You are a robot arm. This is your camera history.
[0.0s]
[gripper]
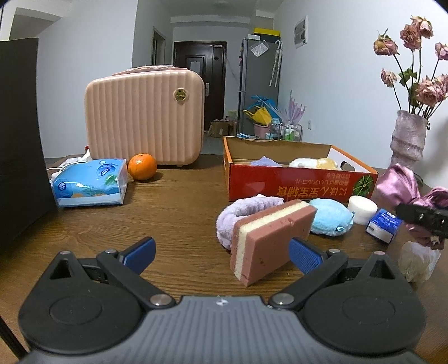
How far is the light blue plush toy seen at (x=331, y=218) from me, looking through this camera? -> Somewhere near 28 cm.
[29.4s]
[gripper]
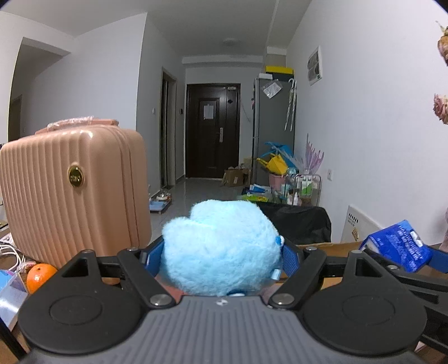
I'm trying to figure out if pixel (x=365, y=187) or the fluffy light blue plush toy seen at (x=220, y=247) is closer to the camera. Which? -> The fluffy light blue plush toy seen at (x=220, y=247).
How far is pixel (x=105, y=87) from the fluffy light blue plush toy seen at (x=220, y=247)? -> That's roughly 293 cm.
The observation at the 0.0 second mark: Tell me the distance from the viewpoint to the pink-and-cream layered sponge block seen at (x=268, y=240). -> Roughly 19 cm from the viewpoint.
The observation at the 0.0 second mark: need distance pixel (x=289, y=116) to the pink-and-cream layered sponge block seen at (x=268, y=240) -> 253 cm
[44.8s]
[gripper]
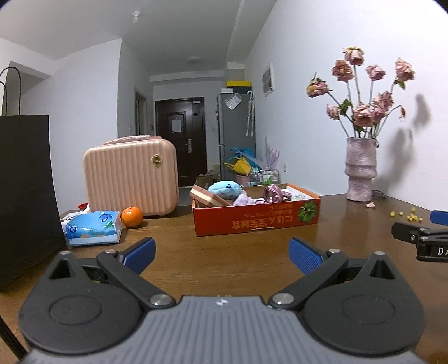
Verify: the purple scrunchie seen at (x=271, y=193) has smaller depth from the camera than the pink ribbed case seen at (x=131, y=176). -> yes
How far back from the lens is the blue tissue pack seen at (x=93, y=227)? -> I'd estimate 42 cm.
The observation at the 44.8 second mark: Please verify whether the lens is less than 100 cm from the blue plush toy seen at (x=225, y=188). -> yes
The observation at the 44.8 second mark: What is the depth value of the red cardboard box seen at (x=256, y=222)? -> Roughly 50 cm from the viewpoint.
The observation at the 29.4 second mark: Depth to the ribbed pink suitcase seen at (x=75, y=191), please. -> It's 22 cm away.
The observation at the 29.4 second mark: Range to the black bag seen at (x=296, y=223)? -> The depth is 98 cm.
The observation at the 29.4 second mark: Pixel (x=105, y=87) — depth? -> Roughly 221 cm from the viewpoint.
